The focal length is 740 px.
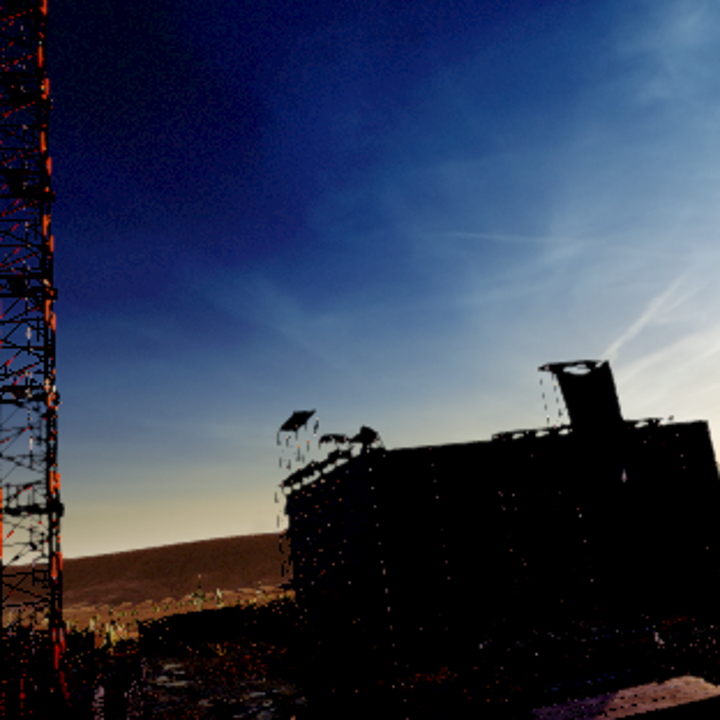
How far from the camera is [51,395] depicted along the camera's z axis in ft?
107

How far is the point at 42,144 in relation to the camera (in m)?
34.3

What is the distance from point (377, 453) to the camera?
3162cm

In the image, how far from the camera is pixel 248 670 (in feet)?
144

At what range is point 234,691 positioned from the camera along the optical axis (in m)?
39.0

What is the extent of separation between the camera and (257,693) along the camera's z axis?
1476 inches
